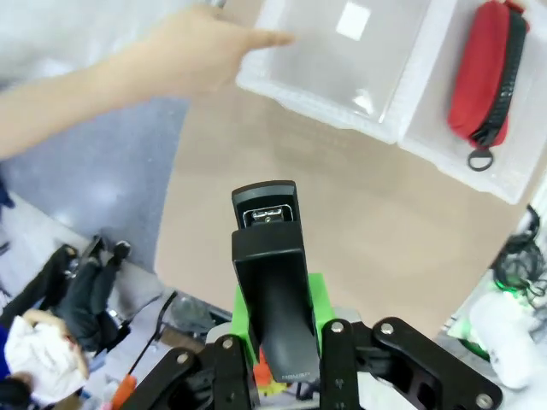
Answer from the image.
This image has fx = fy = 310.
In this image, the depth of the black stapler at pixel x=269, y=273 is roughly 11 centimeters.
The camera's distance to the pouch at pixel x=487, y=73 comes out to 29 centimeters.
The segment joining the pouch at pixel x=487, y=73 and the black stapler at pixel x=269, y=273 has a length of 38 centimeters.
